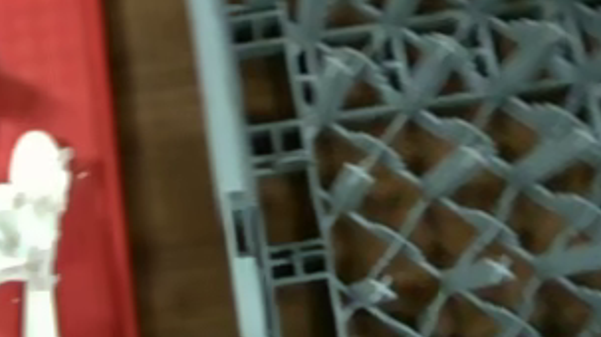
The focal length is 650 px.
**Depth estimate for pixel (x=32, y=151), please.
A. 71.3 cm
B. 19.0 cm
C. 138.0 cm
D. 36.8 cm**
D

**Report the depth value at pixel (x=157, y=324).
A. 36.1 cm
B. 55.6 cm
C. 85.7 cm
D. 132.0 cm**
A

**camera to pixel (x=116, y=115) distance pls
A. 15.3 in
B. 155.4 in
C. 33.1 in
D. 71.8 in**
A

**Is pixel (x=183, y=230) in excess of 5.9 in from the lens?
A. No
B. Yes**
B

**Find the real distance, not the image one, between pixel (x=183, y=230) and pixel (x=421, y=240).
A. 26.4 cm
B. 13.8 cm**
B

